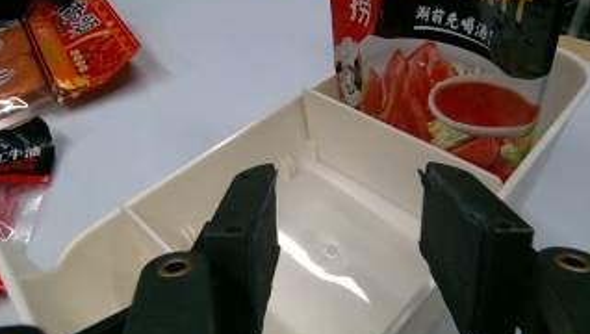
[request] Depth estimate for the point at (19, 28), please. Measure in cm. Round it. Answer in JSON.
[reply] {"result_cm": 44}
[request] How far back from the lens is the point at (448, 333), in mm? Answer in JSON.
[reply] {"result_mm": 188}
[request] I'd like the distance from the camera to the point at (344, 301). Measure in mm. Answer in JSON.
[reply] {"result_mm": 203}
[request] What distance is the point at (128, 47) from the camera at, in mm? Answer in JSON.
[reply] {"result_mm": 387}
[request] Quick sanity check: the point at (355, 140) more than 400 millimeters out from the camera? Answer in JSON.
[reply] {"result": false}
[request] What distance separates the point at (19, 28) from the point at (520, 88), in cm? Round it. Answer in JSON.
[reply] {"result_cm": 49}
